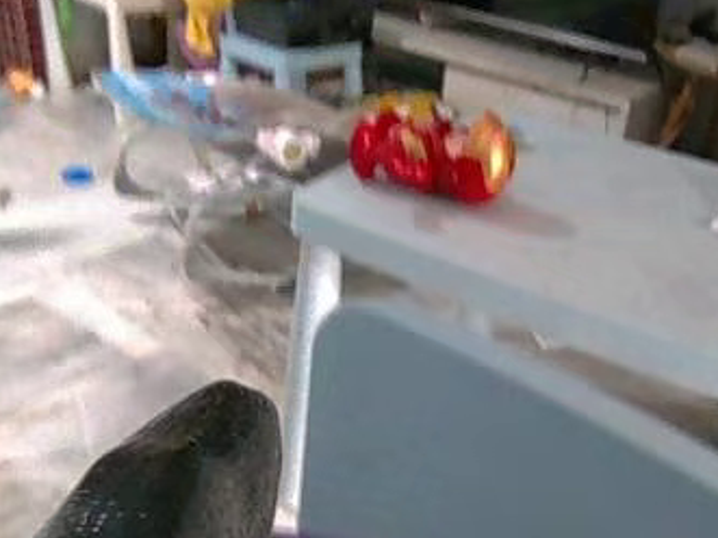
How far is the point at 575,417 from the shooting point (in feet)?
1.221

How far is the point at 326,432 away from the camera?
0.484m

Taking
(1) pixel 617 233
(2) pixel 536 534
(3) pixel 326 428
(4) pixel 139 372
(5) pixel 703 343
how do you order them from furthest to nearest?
(4) pixel 139 372 → (1) pixel 617 233 → (5) pixel 703 343 → (3) pixel 326 428 → (2) pixel 536 534

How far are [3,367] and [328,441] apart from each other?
3.657 ft

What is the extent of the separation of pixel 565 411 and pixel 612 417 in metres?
0.021

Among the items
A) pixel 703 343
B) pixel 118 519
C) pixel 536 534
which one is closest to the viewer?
pixel 118 519

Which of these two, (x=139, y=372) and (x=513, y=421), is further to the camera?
(x=139, y=372)

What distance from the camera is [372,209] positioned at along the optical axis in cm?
99.2

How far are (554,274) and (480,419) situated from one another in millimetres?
498

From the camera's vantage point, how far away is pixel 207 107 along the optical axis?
1.827 m

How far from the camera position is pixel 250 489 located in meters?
0.088

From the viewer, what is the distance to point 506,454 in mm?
401

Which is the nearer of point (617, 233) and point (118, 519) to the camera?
point (118, 519)

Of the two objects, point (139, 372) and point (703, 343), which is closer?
point (703, 343)

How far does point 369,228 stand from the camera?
3.114ft

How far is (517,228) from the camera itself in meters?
0.967

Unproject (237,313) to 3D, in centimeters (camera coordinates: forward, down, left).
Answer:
(162.3, 8.3, 21.6)

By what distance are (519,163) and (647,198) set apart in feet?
0.558

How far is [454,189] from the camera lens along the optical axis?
3.260ft

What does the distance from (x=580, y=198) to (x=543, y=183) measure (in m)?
0.054

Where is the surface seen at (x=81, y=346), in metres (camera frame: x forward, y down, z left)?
(1.516, 0.131, 0.459)

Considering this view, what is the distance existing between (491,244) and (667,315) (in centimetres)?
20.4

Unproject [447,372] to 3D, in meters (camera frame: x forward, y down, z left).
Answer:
(0.419, 0.050, -0.043)
